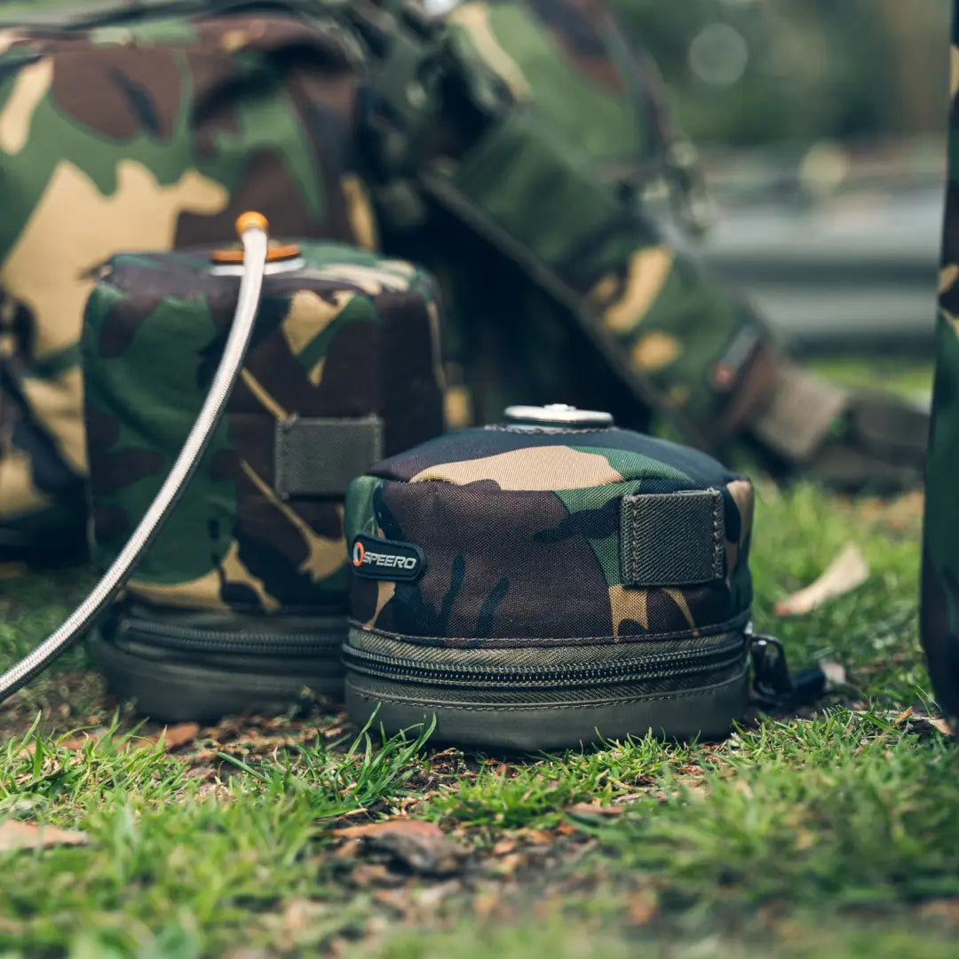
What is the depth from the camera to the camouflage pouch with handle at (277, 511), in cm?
175.2
